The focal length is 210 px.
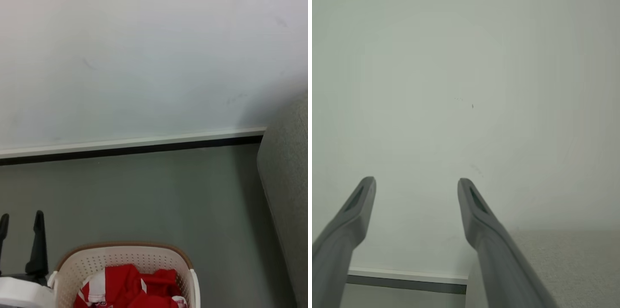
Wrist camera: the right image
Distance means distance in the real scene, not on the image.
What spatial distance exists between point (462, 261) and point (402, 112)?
506 millimetres

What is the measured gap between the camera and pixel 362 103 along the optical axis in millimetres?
510

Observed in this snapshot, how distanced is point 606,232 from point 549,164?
8.06 inches

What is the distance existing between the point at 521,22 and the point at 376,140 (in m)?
0.45

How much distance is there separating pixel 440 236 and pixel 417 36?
0.56 m

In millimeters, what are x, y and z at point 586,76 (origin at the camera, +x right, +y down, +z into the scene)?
(277, -181, 563)

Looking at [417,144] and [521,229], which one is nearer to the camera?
[417,144]

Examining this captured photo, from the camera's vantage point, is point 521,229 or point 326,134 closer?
point 326,134

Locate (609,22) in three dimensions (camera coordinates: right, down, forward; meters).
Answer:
(0.314, -0.292, 0.536)

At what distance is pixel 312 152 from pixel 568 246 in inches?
26.13

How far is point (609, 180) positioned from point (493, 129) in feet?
1.16

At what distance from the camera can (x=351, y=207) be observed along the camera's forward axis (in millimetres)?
74

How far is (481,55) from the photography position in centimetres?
52.3

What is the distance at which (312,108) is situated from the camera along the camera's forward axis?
1.618ft

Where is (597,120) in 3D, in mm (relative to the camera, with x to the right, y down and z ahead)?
(320, -82, 593)

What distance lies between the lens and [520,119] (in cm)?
57.0

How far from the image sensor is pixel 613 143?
2.009ft

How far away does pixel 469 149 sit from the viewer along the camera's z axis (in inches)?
22.59

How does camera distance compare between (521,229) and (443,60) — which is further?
(521,229)

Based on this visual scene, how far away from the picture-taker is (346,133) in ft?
1.71

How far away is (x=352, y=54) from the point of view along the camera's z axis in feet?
1.58
